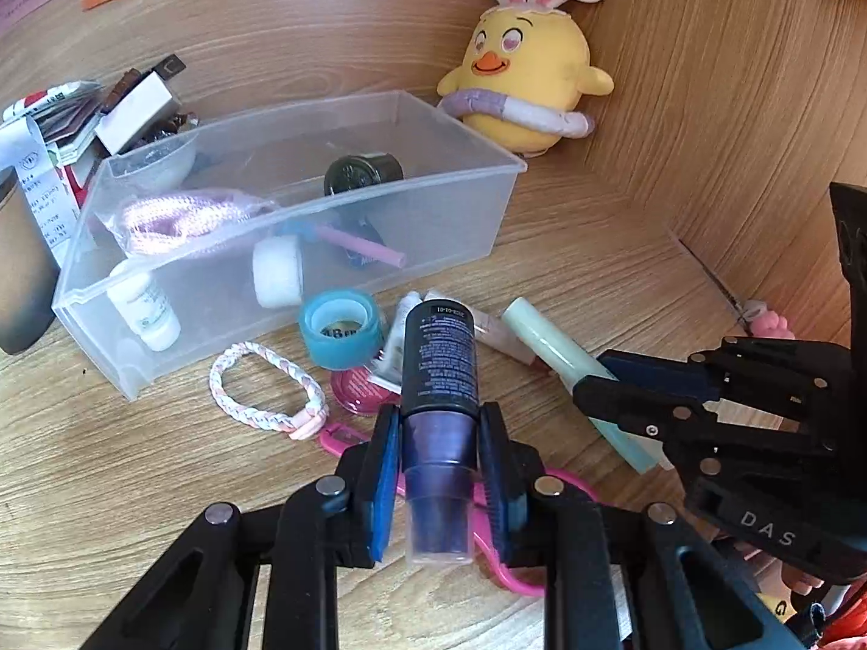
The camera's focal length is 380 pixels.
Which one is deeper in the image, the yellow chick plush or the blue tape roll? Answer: the yellow chick plush
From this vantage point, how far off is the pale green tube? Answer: about 15.3cm
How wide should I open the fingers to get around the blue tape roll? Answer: about 3.7cm
